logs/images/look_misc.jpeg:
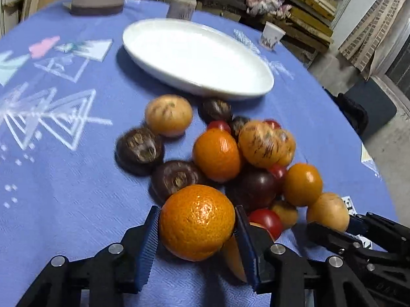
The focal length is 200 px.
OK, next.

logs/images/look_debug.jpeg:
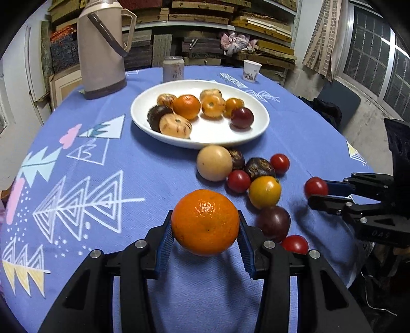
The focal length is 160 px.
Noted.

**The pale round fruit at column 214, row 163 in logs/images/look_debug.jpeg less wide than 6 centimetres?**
Yes

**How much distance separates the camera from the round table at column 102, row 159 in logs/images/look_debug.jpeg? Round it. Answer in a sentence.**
Along the camera's viewing axis, the round table at column 102, row 159 in logs/images/look_debug.jpeg is 20 centimetres out.

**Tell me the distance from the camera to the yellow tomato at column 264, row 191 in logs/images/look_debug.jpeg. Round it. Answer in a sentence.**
The yellow tomato at column 264, row 191 in logs/images/look_debug.jpeg is at a depth of 16 centimetres.

